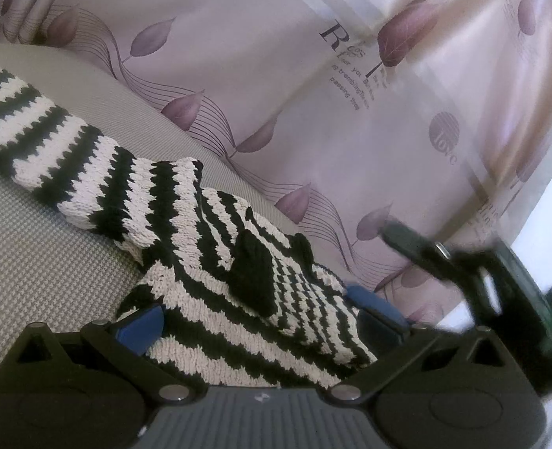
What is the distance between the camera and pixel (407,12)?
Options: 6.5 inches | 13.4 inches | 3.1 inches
13.4 inches
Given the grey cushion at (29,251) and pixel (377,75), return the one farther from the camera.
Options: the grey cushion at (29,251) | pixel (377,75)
pixel (377,75)
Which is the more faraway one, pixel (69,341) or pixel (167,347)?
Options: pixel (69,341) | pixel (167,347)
pixel (167,347)
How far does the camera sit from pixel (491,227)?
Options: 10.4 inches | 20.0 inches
20.0 inches
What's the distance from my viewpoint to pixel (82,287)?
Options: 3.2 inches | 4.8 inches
4.8 inches
